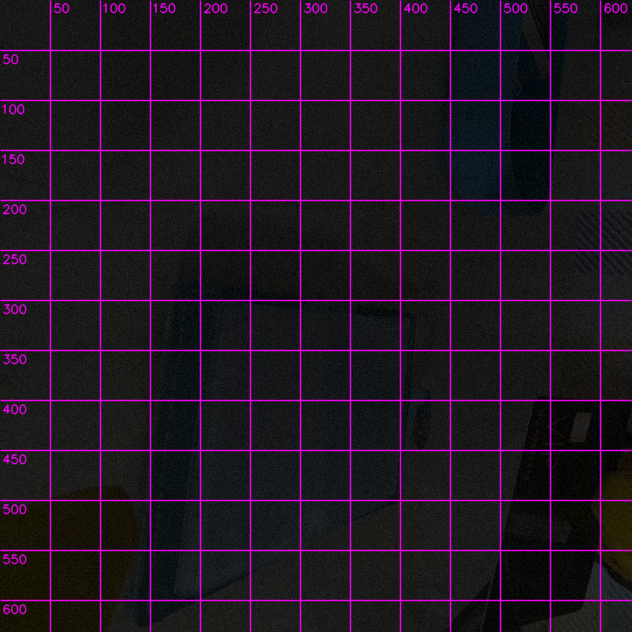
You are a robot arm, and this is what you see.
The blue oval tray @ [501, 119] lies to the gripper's right.
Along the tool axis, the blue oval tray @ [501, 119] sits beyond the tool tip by 22.8 cm.
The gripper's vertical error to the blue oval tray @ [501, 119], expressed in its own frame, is 4.7 cm up.
